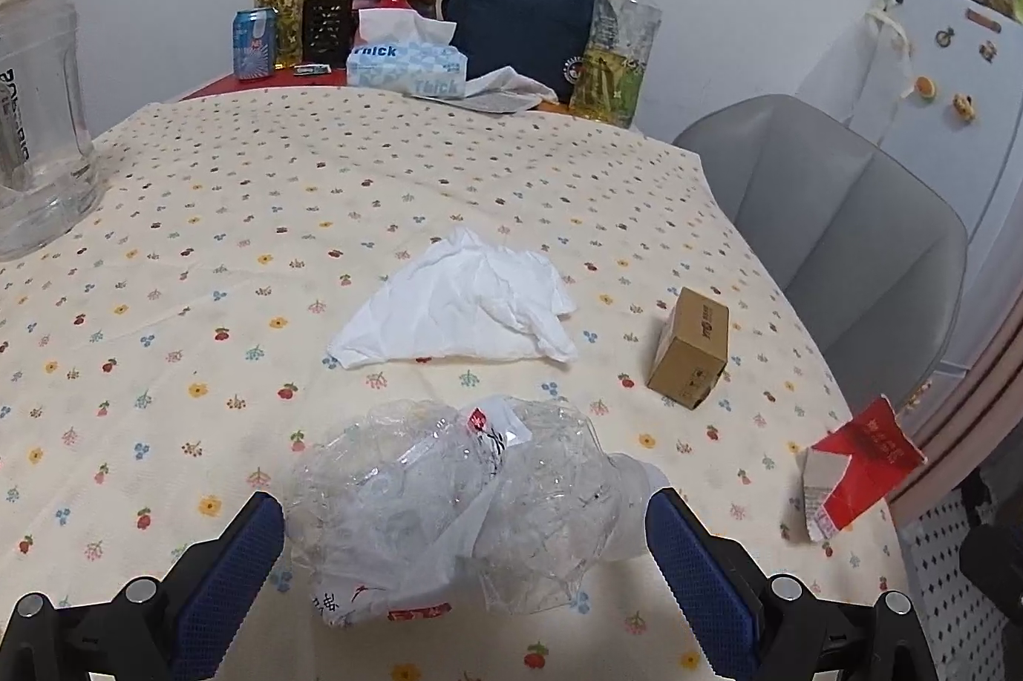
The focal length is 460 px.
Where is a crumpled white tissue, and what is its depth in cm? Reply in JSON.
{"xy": [463, 312], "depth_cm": 18.7}
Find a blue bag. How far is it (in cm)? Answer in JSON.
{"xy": [523, 27], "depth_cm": 48.5}
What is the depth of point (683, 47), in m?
0.729
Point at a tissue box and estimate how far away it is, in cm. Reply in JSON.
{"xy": [407, 64], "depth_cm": 43.4}
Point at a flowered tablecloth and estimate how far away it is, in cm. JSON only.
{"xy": [166, 308], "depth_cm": 18.4}
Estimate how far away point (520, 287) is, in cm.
20.3
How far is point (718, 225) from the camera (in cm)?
34.8
